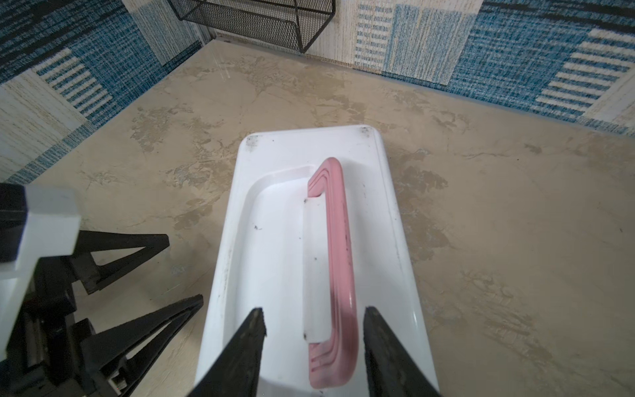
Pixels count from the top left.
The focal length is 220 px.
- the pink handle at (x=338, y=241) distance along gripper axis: 3.9 cm
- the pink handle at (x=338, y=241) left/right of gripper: right
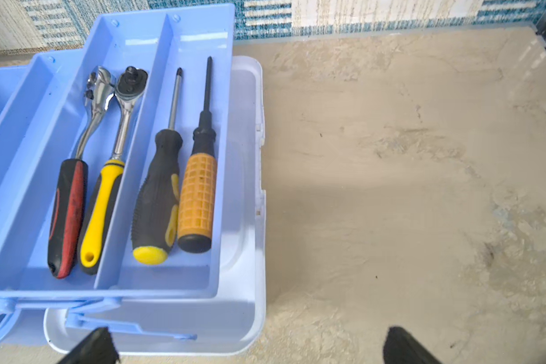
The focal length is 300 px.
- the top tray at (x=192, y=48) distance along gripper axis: 22.1 cm
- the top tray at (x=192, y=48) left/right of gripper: left
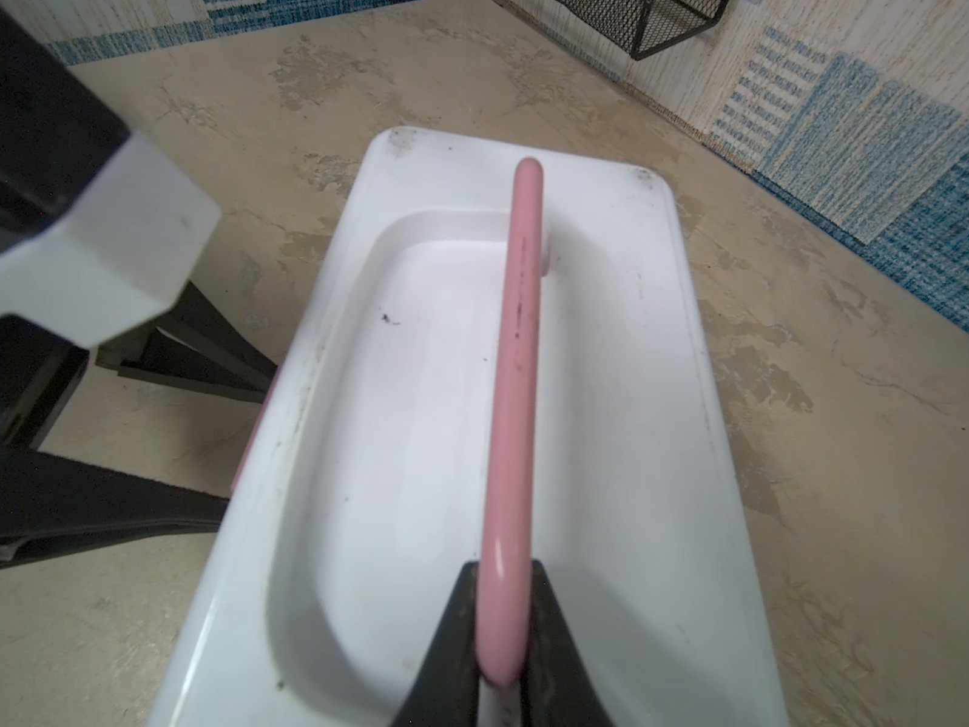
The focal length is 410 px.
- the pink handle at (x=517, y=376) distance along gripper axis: 1.2 cm
